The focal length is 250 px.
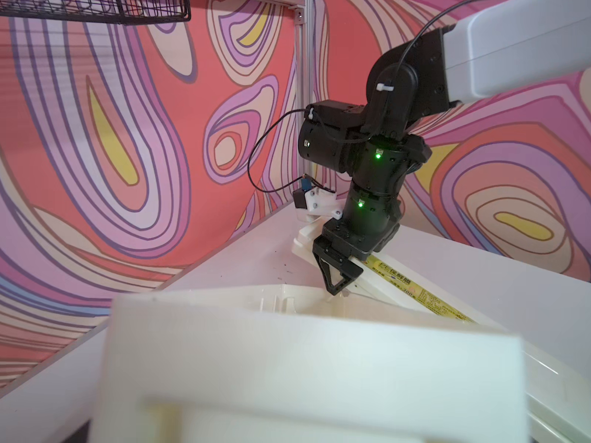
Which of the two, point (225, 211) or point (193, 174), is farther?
point (225, 211)

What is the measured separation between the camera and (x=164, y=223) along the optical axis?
465mm

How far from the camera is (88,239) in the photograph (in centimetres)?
37.5

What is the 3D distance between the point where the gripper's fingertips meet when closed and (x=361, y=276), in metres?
0.24

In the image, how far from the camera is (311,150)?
0.30 metres

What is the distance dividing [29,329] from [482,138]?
31.68 inches

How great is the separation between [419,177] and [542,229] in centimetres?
23.7

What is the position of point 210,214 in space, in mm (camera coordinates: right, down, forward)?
(-187, -15, 540)

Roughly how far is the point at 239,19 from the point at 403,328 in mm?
595

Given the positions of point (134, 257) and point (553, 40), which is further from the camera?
point (134, 257)

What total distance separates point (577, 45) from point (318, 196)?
10.38 inches

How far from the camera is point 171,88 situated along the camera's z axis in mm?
416

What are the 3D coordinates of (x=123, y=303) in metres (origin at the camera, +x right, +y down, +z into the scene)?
(-0.041, 0.018, 0.058)

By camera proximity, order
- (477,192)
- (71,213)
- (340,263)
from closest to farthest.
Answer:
(340,263), (71,213), (477,192)

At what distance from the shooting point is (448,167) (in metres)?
0.54

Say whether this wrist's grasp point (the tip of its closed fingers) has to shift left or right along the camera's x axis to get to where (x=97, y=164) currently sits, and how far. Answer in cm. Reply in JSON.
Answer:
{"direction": "left", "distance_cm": 29.3}

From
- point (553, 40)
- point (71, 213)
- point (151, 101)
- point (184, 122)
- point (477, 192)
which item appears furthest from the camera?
point (477, 192)

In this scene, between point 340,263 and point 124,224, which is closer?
point 340,263

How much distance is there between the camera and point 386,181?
272 millimetres

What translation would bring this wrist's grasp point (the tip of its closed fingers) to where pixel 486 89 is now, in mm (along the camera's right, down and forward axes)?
(152, -146, 99)

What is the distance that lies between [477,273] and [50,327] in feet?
2.31

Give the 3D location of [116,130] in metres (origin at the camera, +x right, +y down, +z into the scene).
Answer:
(-0.274, -0.130, 0.369)

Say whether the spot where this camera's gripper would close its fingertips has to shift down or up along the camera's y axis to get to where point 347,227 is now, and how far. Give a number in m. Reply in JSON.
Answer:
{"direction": "up", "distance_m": 0.042}

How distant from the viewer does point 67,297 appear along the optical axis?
37.0cm

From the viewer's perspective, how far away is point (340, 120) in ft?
0.89

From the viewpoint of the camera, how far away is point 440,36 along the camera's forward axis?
19.8cm

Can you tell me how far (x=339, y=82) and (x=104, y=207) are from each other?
0.55 m
